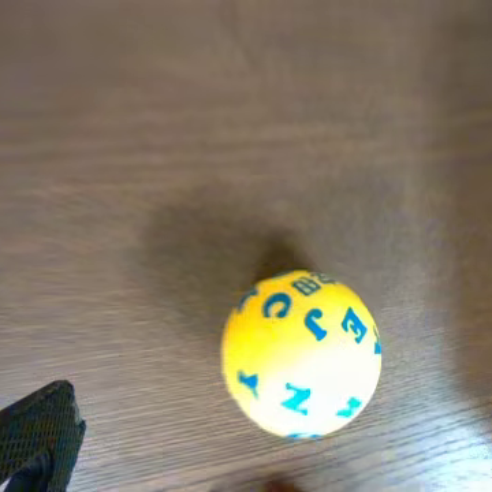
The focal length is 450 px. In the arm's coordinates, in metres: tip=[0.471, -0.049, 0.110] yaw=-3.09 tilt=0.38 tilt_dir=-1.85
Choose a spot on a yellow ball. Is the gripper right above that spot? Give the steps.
Yellow ball: at (301, 347)
Spot straight below the gripper: (269, 322)
Error right in the picture ≈ 0.011 m
Error up in the picture ≈ -0.008 m
Picture right, in the arm's axes = (cos(yaw), sin(yaw)) = (cos(-3.09), sin(-3.09)) = (-0.999, -0.052)
Picture up, in the arm's axes = (-sin(yaw), cos(yaw)) = (0.052, -0.999)
Move = error right * picture right + error up * picture up = 0.011 * (-0.999, -0.052) + (-0.008) * (0.052, -0.999) = (-0.011, 0.007) m
New position = tip + move = (0.471, -0.049) + (-0.011, 0.007) = (0.460, -0.042) m
Length of the move = sqrt((-0.011)^2 + 0.007^2) = 0.013 m
Lined up (within 0.02 m)? 0.013 < 0.02, so yes
